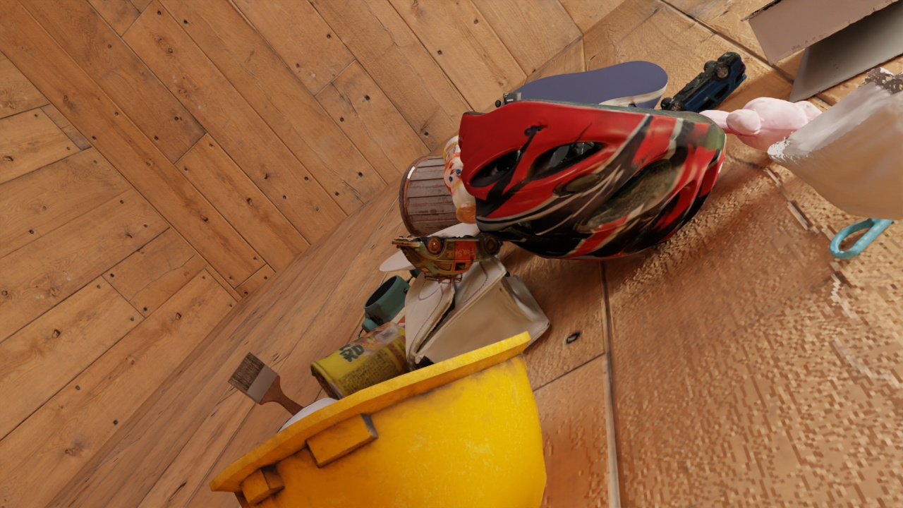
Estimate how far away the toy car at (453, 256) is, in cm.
62.2
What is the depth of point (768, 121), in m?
0.57
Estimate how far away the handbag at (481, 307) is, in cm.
70.3
